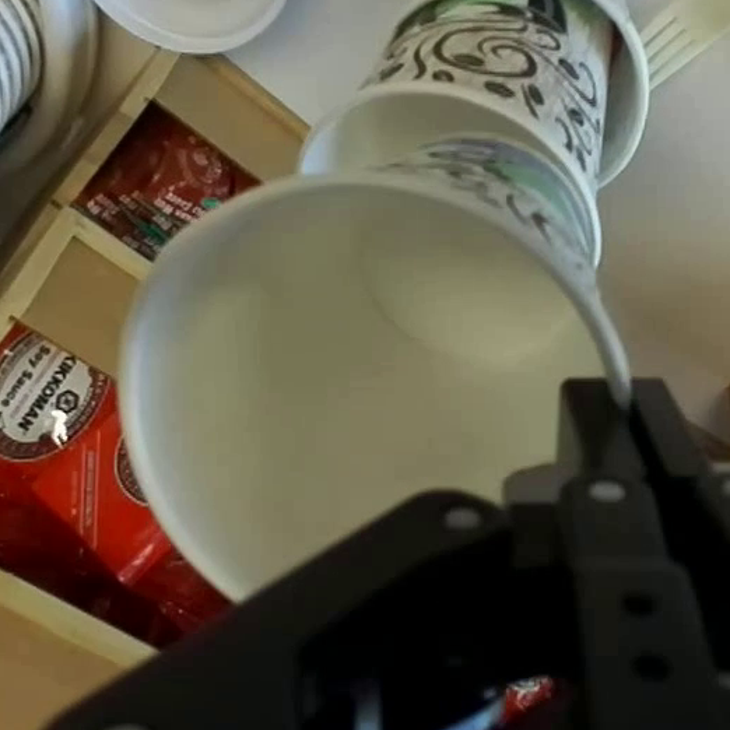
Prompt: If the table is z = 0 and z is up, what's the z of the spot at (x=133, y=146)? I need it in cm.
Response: about 5.9 cm

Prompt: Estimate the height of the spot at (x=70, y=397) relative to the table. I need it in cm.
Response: about 17.7 cm

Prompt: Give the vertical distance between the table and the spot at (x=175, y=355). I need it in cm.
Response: about 27.5 cm

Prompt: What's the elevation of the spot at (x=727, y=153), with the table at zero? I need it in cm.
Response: about 0.0 cm

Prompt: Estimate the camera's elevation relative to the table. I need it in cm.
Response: about 39.4 cm

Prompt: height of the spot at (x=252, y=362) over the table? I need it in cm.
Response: about 26.5 cm

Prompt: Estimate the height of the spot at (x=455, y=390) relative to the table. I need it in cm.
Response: about 25.2 cm

